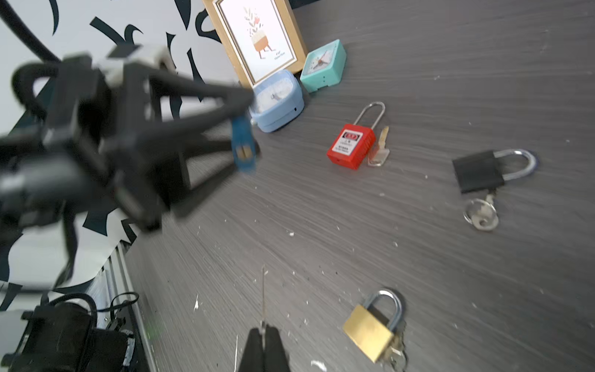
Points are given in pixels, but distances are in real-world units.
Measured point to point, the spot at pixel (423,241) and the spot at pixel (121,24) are 66.7 centimetres apart.
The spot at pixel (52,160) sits 11.7 centimetres from the camera.
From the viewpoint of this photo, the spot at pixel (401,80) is 34.5 centimetres away.
